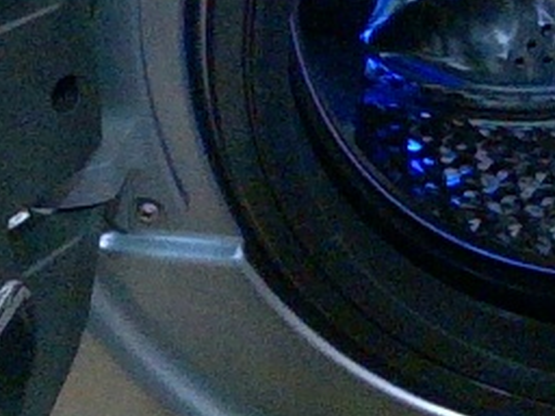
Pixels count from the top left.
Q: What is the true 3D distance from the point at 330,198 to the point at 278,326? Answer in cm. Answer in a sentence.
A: The point at 278,326 lies at a distance from the point at 330,198 of about 5.5 cm.
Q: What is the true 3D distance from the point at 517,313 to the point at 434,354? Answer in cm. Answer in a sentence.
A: The point at 434,354 lies at a distance from the point at 517,313 of about 5.8 cm.
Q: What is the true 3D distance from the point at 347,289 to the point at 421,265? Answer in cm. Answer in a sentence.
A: The point at 421,265 lies at a distance from the point at 347,289 of about 6.0 cm.
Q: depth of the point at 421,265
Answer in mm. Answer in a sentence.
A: The camera sees the point at 421,265 at a depth of 386 mm.
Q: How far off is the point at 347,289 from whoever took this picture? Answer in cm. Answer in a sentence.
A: The estimated depth of the point at 347,289 from the camera is 33.9 cm.
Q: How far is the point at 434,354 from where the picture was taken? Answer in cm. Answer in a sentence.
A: The z-distance from the camera to the point at 434,354 is 35.8 cm.
